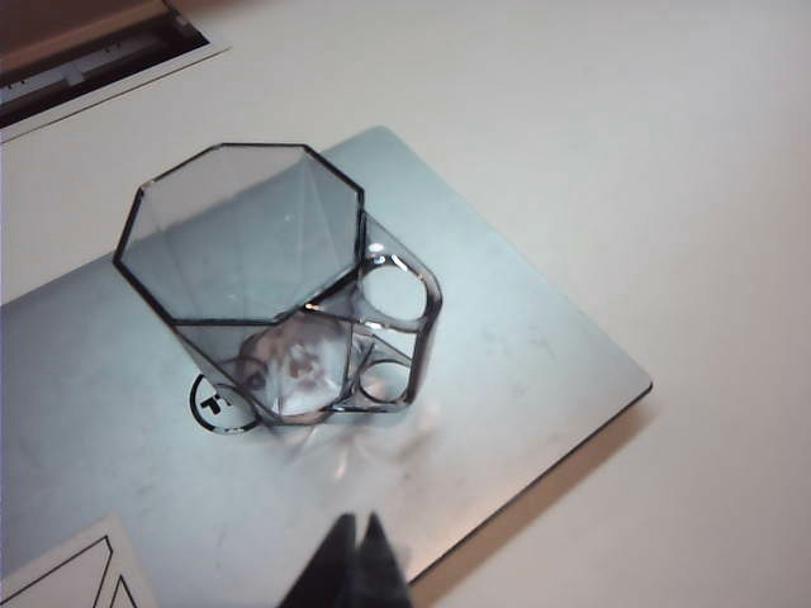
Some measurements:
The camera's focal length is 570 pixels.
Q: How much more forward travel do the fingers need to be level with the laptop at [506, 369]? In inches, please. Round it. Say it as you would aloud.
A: six inches
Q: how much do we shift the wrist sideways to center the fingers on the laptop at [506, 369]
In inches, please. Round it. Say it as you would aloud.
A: two inches to the right
